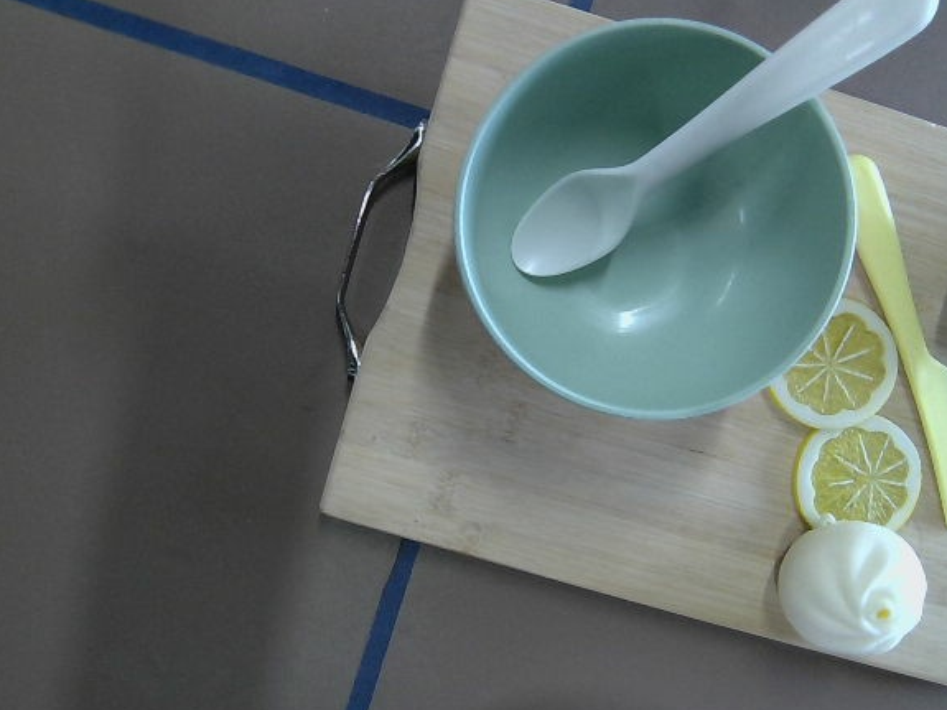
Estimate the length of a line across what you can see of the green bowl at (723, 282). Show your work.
Real span ≈ 13.5 cm
Edges: (515, 81), (794, 360)
Span in pixels = sqrt((794 - 515)^2 + (360 - 81)^2) = 395 px
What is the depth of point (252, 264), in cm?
33.2
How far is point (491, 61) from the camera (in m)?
0.32
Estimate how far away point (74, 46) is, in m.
0.33
